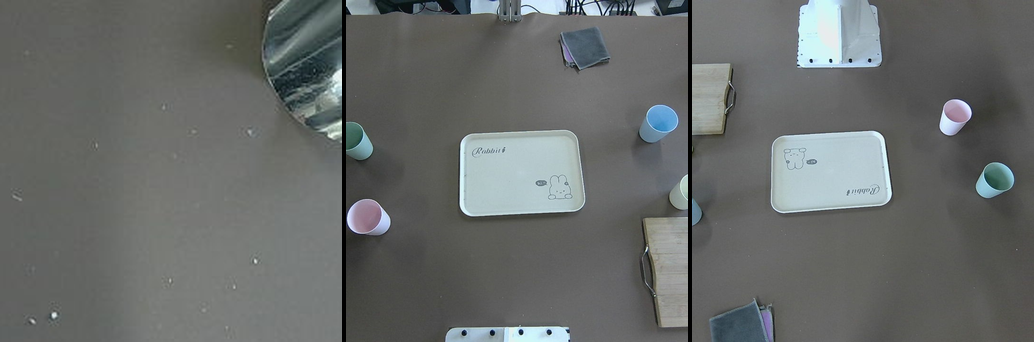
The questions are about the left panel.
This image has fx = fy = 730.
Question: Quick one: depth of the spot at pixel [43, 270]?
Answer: 361 millimeters.

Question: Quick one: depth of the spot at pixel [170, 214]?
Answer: 356 millimeters.

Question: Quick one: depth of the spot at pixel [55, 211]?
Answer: 358 millimeters.

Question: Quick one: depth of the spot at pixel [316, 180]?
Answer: 353 millimeters.

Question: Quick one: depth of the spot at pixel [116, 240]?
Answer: 359 millimeters.

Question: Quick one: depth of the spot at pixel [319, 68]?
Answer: 333 millimeters.

